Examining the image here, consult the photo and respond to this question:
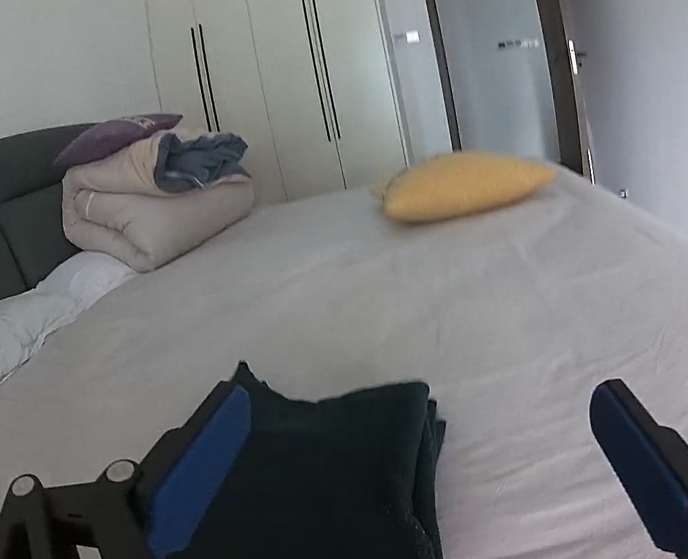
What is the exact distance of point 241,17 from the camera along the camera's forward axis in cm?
216.0

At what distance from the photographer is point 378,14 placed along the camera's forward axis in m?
2.080

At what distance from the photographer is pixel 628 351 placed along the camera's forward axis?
35.5cm

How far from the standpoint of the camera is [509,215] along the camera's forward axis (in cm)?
88.6

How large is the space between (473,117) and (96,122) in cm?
305.7

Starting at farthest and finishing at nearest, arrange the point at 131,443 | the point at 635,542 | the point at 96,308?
the point at 96,308
the point at 131,443
the point at 635,542

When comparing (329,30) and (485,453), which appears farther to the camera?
(329,30)

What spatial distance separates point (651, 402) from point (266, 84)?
8.309ft

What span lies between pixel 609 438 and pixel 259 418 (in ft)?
1.113

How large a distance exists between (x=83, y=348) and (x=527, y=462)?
0.923 metres

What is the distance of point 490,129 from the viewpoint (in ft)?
11.325

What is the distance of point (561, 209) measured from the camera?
81.8cm

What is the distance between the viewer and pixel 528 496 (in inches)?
10.21

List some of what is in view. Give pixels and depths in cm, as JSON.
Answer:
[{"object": "white bed sheet", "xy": [552, 333], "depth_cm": 44.0}, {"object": "dark green knitted garment", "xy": [330, 509], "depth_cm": 25.8}]

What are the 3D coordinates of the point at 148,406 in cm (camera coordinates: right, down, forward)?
(-29.8, 18.8, 55.3)

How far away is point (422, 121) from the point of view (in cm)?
296.4

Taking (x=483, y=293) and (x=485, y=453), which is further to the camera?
(x=483, y=293)

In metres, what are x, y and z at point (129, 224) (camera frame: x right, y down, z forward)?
(-0.724, -0.170, 1.243)
